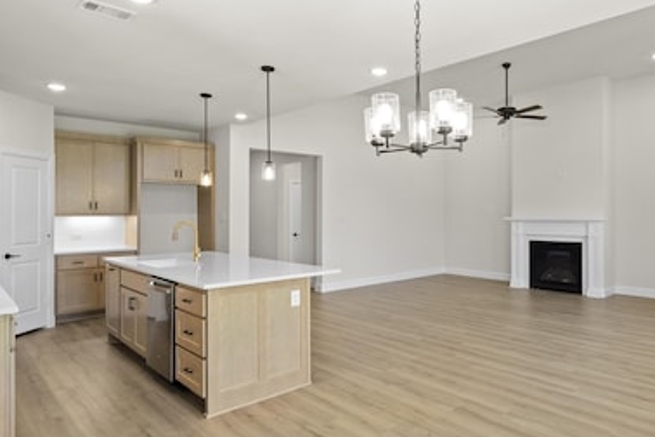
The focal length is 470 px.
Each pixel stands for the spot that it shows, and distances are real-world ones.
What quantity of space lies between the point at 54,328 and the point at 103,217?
1.67 meters

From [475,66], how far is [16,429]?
5988mm

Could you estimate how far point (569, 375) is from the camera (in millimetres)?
3634

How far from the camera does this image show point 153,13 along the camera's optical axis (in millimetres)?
3363

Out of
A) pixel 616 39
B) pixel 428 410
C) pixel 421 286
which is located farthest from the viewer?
pixel 421 286

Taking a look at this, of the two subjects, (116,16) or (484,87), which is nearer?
(116,16)

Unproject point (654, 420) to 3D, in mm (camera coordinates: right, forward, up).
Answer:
(2138, 2764, -1330)

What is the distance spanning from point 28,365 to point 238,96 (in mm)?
3287

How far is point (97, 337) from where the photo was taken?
5774 mm

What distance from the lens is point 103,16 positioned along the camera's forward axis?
11.4 ft

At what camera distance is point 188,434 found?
10.5 feet

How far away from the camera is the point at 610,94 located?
6.75 m

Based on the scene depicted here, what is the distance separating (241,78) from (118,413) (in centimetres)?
308

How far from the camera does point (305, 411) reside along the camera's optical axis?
3373 millimetres

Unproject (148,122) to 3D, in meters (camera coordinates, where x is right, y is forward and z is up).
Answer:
(-2.52, 7.47, 1.41)

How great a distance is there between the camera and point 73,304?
6.66 metres

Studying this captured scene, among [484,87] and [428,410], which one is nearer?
[428,410]

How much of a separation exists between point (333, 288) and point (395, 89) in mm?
3487

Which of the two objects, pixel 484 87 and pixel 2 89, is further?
pixel 484 87

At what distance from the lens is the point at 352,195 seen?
846 centimetres

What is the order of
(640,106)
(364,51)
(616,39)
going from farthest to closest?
(640,106), (616,39), (364,51)

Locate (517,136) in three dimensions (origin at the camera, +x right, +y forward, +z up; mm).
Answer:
(3351, 7794, 1451)

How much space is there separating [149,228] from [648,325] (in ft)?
23.0
